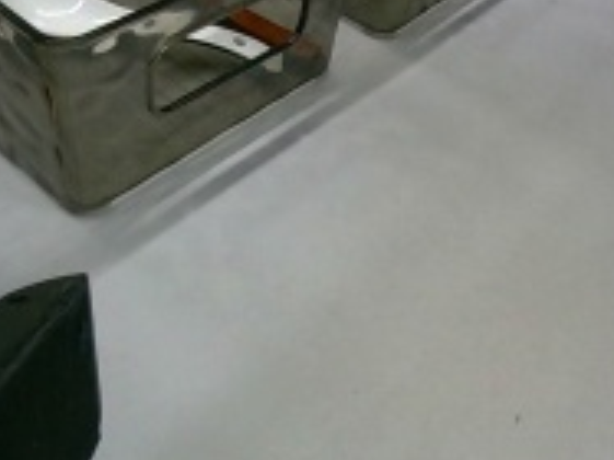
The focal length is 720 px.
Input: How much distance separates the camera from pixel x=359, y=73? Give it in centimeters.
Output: Approx. 35.0 cm.
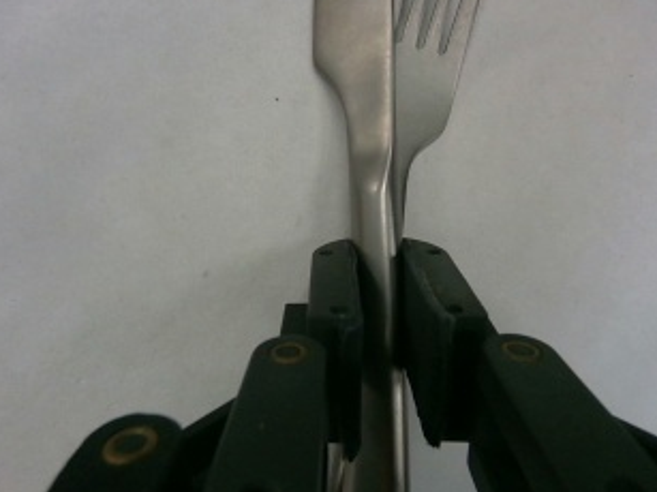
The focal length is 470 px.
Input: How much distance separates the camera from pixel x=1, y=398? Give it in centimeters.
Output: Approx. 10.0 cm.
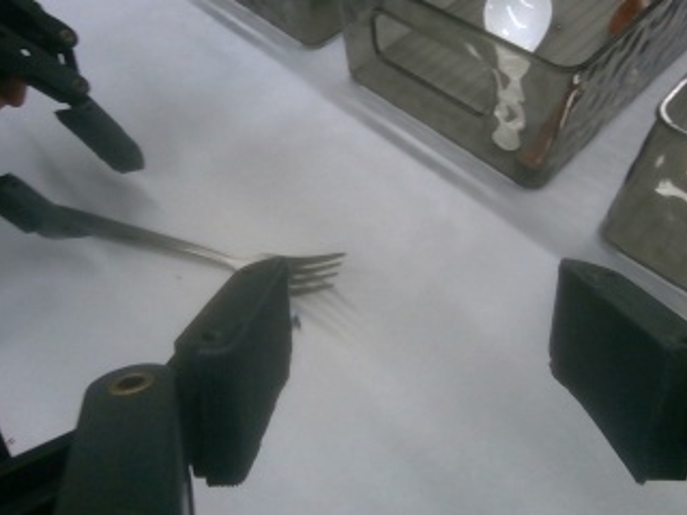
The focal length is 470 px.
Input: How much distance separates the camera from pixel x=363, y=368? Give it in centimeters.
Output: Approx. 20.6 cm.
